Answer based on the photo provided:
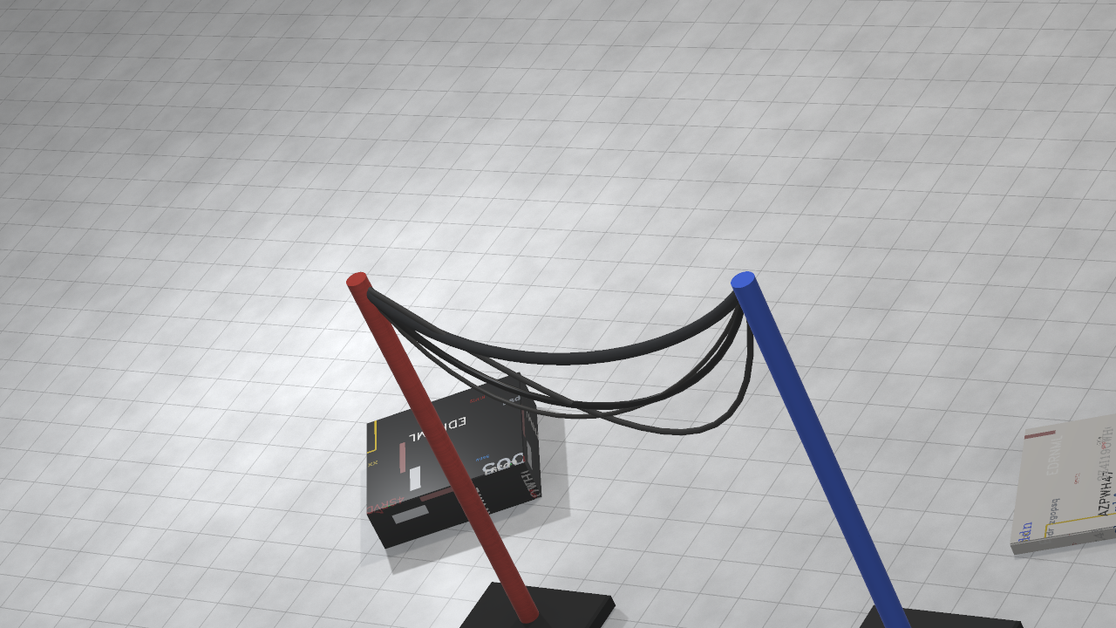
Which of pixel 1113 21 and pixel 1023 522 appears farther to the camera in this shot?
pixel 1113 21

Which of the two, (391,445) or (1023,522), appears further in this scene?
(391,445)

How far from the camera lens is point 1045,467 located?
3.222 metres

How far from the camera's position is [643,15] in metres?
3.983

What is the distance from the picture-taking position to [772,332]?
2910 millimetres

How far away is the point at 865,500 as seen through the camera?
3.291 metres

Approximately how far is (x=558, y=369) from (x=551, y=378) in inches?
0.44

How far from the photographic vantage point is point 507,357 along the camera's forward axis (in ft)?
10.114

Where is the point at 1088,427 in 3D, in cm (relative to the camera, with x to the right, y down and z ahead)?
(41.0, 8.8, 323.9)

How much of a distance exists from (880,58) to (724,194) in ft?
0.666

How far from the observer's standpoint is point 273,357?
3765 mm

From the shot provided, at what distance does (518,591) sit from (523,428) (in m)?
0.221

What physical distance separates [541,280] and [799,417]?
2.549ft

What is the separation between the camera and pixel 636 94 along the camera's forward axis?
3.879m

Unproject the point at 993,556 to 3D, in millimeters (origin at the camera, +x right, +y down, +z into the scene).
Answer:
(330, 183, 3181)

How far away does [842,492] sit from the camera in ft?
9.820

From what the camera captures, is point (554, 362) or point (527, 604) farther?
point (527, 604)
